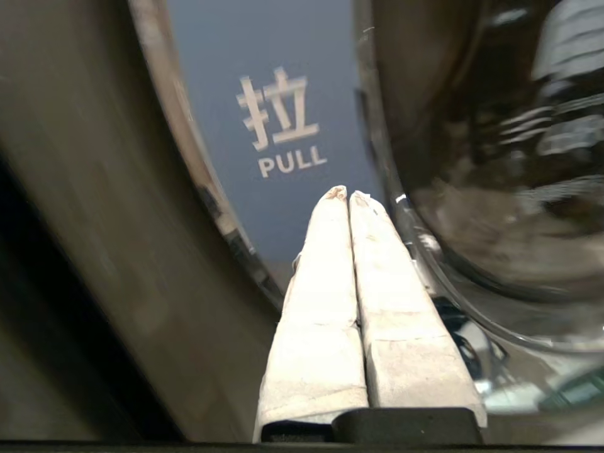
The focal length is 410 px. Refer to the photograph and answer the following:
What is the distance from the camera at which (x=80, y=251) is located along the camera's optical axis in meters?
0.201

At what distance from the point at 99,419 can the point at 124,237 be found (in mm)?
130

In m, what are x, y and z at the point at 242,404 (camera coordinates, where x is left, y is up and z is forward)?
(0.035, -0.104, 0.239)

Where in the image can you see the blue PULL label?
(284,126)

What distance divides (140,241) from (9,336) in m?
0.090

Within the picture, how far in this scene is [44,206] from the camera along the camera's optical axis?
0.195 metres

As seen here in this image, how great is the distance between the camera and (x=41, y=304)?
22.2cm

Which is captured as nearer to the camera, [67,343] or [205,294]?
[205,294]

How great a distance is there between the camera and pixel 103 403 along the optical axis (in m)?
0.251

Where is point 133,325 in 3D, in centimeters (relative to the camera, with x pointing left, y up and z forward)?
(8.6, -5.0, 21.0)

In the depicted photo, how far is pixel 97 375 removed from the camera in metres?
0.245

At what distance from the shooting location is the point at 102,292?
0.675 ft

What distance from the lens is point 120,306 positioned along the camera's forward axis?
0.677 feet

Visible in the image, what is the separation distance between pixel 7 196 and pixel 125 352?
9.6 centimetres

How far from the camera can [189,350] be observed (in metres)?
0.217

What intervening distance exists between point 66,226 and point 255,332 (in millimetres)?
108

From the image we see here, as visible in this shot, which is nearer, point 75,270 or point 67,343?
point 75,270
